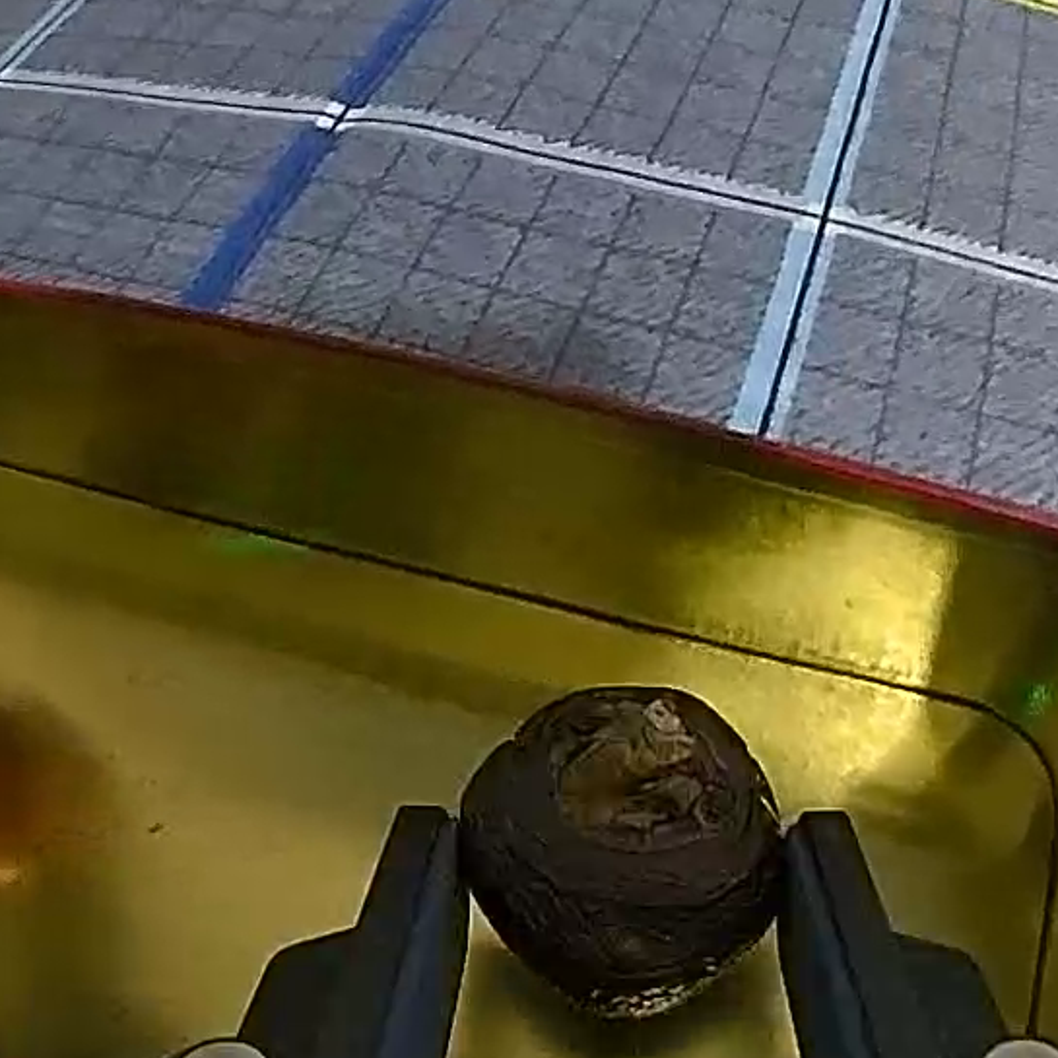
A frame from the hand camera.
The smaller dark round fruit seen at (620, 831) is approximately 0.031 meters in width.
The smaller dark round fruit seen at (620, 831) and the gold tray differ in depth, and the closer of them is the smaller dark round fruit.
